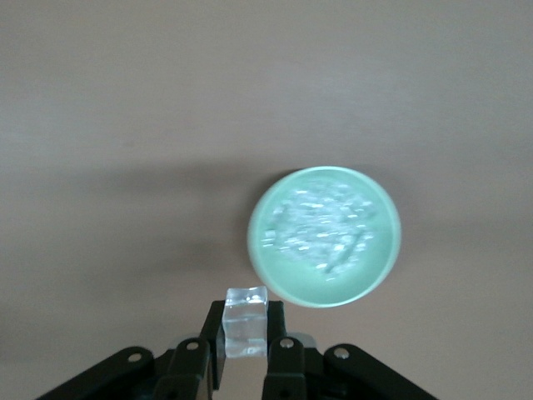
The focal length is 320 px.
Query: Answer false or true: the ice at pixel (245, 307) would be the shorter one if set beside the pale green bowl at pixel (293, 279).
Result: True.
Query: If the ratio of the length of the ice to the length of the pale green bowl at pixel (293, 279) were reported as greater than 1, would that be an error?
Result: Yes.
